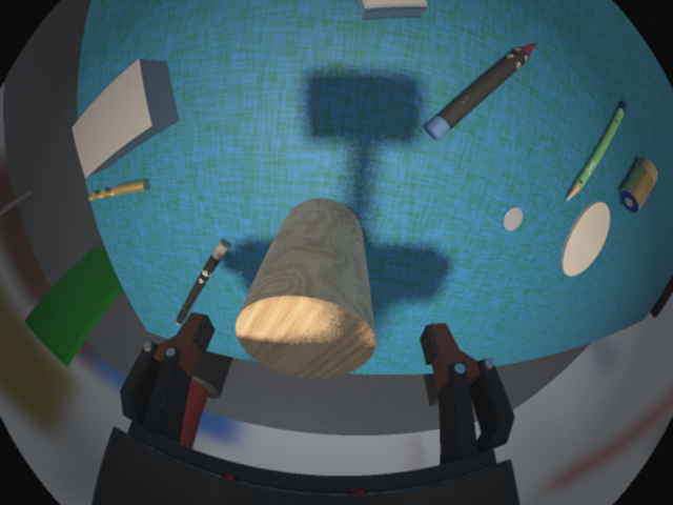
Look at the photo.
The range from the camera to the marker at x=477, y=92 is three inches.
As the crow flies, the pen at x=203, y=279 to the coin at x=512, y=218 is ten inches.
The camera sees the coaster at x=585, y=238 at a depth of five inches.
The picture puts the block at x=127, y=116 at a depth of three inches.
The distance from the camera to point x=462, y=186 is five inches.
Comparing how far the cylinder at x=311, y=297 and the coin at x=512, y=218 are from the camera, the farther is the coin.
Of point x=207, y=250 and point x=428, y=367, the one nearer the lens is point x=207, y=250.
